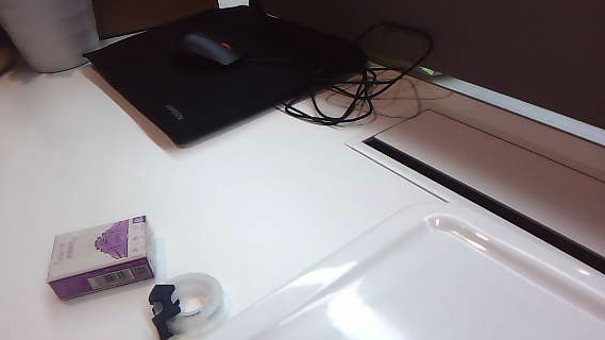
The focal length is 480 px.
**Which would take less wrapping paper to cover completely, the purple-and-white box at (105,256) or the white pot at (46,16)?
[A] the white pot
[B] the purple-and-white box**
B

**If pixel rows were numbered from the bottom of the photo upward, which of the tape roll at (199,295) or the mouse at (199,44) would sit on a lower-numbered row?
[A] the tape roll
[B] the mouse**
A

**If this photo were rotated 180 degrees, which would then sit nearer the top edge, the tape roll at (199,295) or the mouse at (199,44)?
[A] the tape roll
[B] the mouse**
A

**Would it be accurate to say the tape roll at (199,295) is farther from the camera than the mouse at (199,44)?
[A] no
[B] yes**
A

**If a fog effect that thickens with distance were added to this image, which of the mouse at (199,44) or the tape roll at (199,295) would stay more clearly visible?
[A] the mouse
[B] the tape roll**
B

